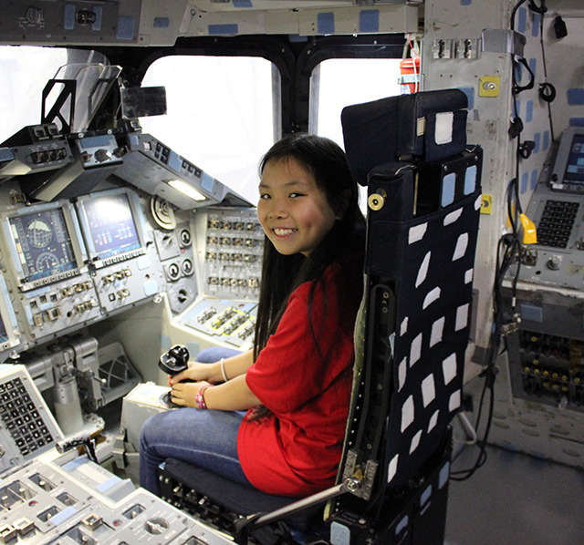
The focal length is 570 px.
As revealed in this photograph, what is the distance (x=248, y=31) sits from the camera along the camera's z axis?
129 inches

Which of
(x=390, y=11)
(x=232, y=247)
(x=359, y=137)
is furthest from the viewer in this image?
(x=232, y=247)

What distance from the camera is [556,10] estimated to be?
116 inches

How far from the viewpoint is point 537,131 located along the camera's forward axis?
3.02 meters

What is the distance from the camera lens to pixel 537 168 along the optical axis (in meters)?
3.07

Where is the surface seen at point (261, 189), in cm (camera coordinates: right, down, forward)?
(-10, -27, 185)

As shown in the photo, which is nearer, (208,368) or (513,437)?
(208,368)

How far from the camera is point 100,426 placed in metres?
3.52

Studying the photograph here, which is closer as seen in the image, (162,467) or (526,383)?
(162,467)

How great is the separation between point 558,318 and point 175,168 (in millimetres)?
2254

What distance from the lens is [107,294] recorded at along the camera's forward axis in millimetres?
3469

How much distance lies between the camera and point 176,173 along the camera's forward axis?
3.47 meters

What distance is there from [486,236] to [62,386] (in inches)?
98.9

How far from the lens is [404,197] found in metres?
1.31

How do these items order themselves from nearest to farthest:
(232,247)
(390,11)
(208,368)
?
(208,368) < (390,11) < (232,247)

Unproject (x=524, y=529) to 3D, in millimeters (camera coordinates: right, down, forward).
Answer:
(1107, 1224, 2732)

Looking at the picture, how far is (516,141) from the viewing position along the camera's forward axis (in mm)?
2768

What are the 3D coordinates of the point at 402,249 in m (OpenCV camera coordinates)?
(0.26, -0.05, 1.34)

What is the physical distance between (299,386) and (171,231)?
2489 mm

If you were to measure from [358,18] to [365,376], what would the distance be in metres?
2.13

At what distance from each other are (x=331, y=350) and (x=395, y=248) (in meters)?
0.45

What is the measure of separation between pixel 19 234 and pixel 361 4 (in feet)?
6.95

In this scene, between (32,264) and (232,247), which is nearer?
(32,264)
